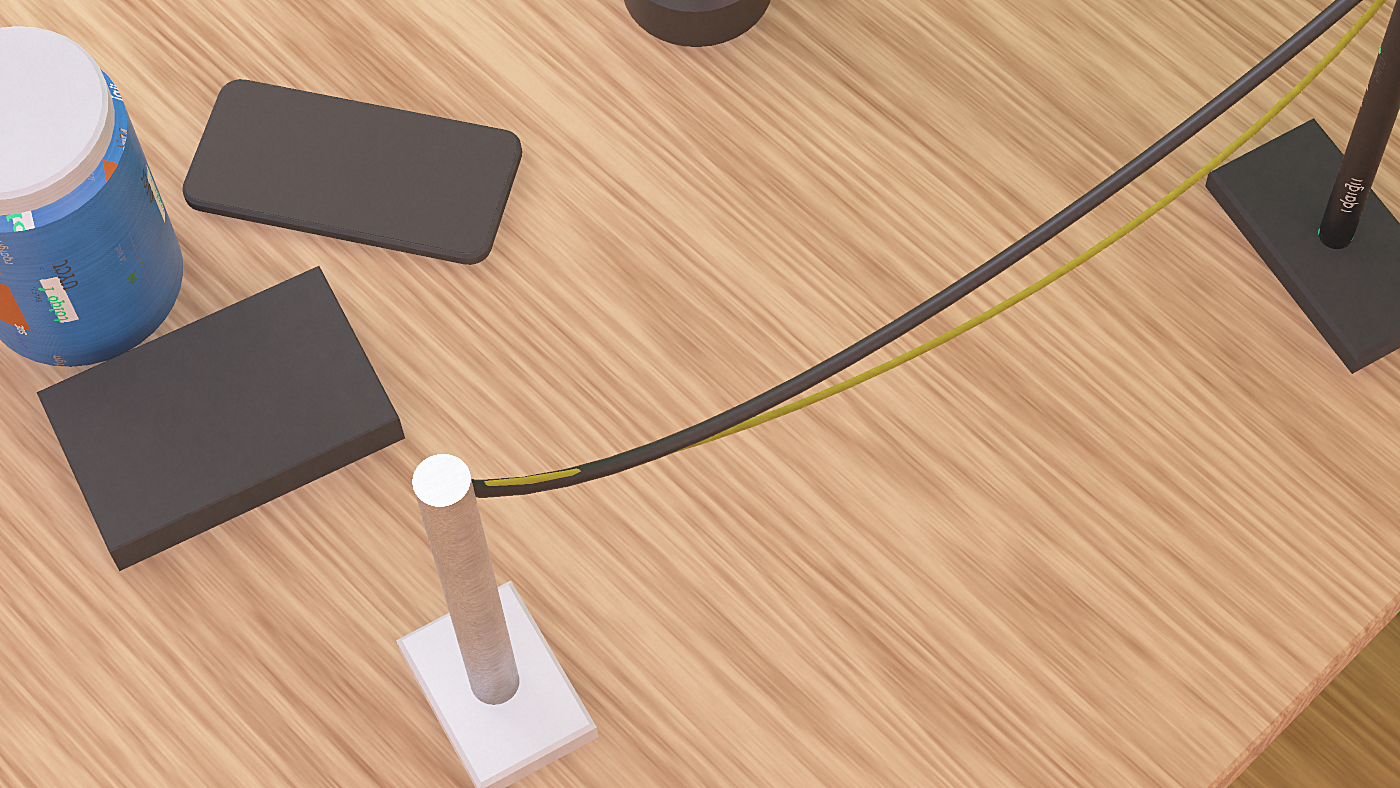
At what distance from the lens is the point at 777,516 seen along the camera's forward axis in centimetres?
110.7

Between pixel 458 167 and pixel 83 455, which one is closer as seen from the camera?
pixel 83 455

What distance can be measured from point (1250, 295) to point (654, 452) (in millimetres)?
321

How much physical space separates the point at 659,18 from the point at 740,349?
16.4 centimetres

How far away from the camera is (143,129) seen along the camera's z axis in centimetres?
120.6

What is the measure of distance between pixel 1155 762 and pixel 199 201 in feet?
1.569

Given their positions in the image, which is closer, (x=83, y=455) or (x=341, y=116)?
(x=83, y=455)

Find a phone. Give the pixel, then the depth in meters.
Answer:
(354,171), 1.182 meters

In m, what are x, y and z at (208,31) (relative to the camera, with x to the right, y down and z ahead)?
(-0.226, -0.167, 1.230)

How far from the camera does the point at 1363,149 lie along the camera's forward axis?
107.3 cm

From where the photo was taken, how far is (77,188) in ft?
3.438

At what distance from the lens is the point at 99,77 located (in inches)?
41.49

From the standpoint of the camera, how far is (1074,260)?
1.025m

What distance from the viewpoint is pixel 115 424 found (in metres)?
1.113

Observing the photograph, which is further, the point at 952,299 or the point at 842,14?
the point at 842,14

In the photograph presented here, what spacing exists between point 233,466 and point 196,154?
165 mm

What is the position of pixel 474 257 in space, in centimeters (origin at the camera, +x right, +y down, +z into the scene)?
(-9.8, -5.9, 116.1)

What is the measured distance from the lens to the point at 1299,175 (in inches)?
45.61
